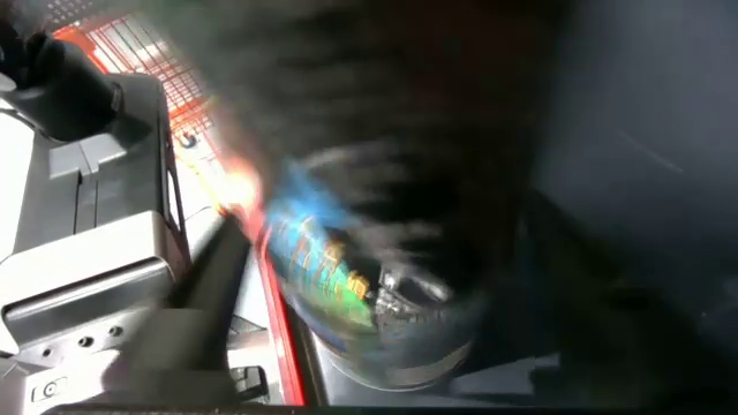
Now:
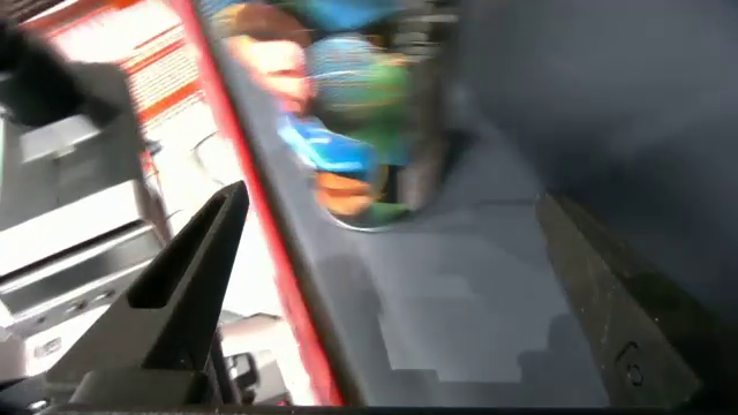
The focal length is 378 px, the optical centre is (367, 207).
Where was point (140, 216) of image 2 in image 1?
[155, 253]
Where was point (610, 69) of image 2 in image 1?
[731, 186]
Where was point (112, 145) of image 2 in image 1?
[137, 169]
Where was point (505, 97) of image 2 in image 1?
[588, 206]
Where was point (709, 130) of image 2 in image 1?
out of view
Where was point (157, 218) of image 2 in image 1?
[176, 254]
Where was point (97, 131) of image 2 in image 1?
[123, 152]
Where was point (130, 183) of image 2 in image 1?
[150, 215]
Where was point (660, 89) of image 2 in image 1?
out of view
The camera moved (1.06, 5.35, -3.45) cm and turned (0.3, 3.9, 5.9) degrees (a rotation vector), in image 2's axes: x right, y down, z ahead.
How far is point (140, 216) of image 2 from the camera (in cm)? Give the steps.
Same point in image 1: (155, 253)
Lens distortion: small
Without the rotation = (155, 253) rotated by (-0.3, -3.9, -5.9) degrees = (126, 281)
Disparity in y = 281 − 216 = 65 px
Pixels from centre = 281 − 207 = 74 px
Depth = (focal length × move down − pixels from centre × move ahead) / disparity = (378 × 5.35 − 74 × (-3.45)) / 65 = (2022.3 − (-255.3)) / 65 = 2277.6 / 65 = 35.0 cm
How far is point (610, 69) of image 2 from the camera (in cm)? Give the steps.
Same point in image 1: (731, 186)
Lens distortion: small
Without the rotation = (731, 186) rotated by (-0.3, -3.9, -5.9) degrees = (681, 155)
Disparity in y = 155 − 69 = 86 px
Pixels from centre = 155 − 207 = -52 px
Depth = (focal length × move down − pixels from centre × move ahead) / disparity = (378 × 5.35 − (-52) × (-3.45)) / 86 = (2022.3 − 179.4) / 86 = 1842.9 / 86 = 21.4 cm
